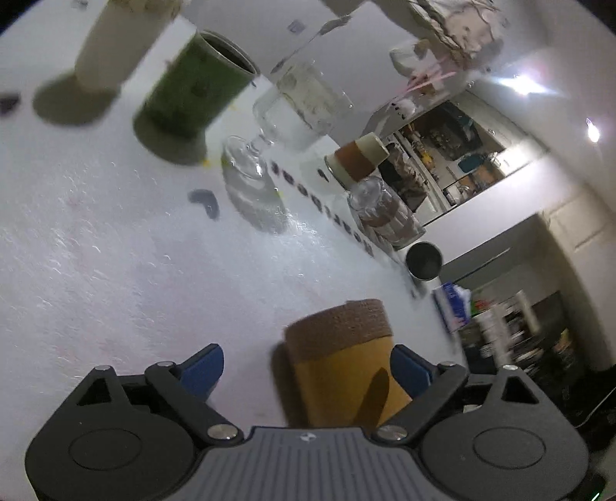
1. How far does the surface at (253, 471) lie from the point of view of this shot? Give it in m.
0.048
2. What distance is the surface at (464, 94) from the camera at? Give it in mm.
2422
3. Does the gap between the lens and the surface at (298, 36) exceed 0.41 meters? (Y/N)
Y
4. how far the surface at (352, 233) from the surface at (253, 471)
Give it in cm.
39.3
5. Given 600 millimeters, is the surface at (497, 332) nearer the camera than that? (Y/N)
N
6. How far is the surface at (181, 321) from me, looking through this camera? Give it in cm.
14.8
